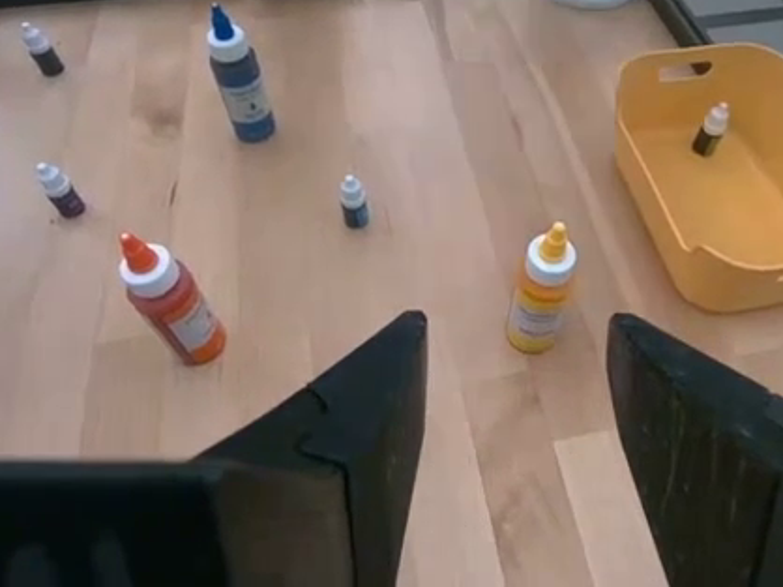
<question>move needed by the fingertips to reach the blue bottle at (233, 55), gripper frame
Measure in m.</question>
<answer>left by 0.182 / up by 0.029 / forward by 0.374</answer>
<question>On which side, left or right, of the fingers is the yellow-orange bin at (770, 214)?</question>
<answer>right</answer>
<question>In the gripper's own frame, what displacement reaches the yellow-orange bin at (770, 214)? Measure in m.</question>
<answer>right by 0.230 / down by 0.089 / forward by 0.357</answer>
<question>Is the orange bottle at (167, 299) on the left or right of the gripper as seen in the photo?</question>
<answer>left</answer>
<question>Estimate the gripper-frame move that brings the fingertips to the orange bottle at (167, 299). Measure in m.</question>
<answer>left by 0.176 / down by 0.091 / forward by 0.208</answer>
